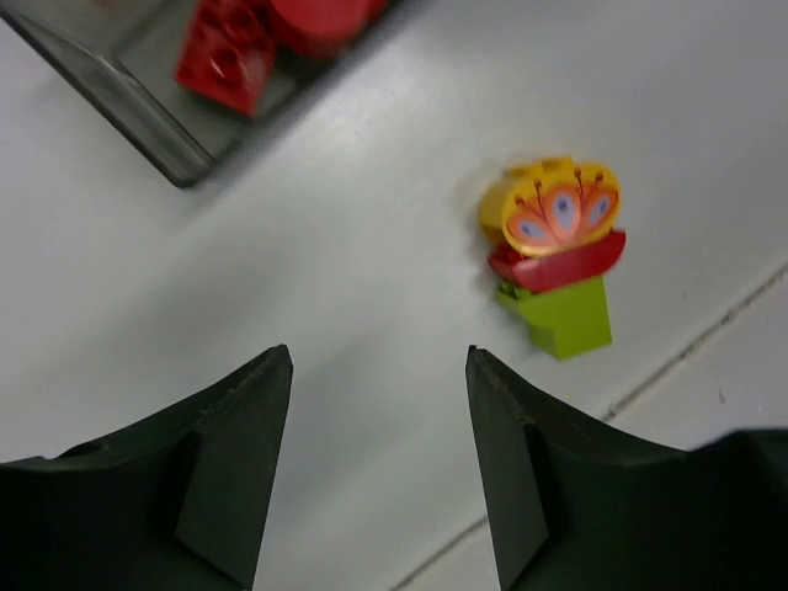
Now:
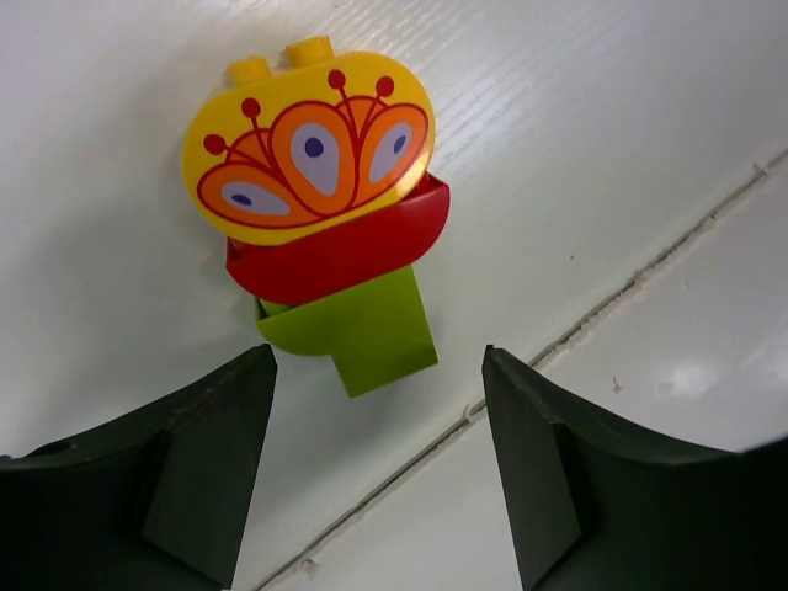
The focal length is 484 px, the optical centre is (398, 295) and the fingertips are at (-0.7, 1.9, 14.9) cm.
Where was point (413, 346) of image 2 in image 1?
[598, 330]
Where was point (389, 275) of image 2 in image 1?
[588, 281]
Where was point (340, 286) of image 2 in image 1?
[563, 285]
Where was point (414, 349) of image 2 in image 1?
[598, 332]
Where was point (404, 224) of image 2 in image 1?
[599, 252]
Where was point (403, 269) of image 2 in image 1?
[596, 278]
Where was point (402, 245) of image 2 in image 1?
[597, 264]
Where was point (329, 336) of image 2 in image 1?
[551, 316]
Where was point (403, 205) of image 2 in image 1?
[601, 241]
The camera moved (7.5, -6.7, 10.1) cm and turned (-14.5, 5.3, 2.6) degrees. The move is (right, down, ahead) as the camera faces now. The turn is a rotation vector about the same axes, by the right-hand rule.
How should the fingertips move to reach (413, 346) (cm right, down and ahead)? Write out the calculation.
In image 1: (598, 330)
Lens distortion: small
Corrected for the turn = (598, 330) rotated by (14.5, -5.3, -2.6) degrees = (548, 199)
Shift in y = 199 - 346 = -147 px
Pixels from centre = 199 - 295 = -96 px
Depth = (focal length * move down - pixels from centre * move ahead) / shift = (484 * (-6.7) - (-96) * 10.1) / (-147) = (-3242.8 - (-969.6)) / (-147) = -2273.2 / (-147) = 15.5 cm
Right of the camera = (x - centre x) * depth / focal length = (413 - 398) * 15.5 / 484 = 0.5 cm
Down from the camera = (y - centre y) * depth / focal length = (346 - 295) * 15.5 / 484 = 1.6 cm
Offset = (right, down, depth) - fingertips = (0.5, 1.6, 15.5) - (-0.7, 1.9, 14.9) = (1.2, -0.3, 0.6) cm
Between the fingers? yes
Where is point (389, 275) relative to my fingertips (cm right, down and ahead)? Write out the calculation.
In image 1: (588, 281)
Lens distortion: small
Corrected for the turn = (588, 281) rotated by (14.5, -5.3, -2.6) degrees = (541, 149)
Shift in x = 541 - 389 = 152 px
Pixels from centre = 541 - 398 = 143 px
Depth = (focal length * move right - pixels from centre * move ahead) / shift = (484 * 7.5 - 143 * 10.1) / 152 = (3630 - 1444.3) / 152 = 2185.7 / 152 = 14.4 cm
Right of the camera = (x - centre x) * depth / focal length = (389 - 398) * 14.4 / 484 = -0.3 cm
Down from the camera = (y - centre y) * depth / focal length = (275 - 295) * 14.4 / 484 = -0.6 cm
Offset = (right, down, depth) - fingertips = (-0.3, -0.6, 14.4) - (-0.7, 1.9, 14.9) = (0.4, -2.5, -0.5) cm
Between the fingers? no
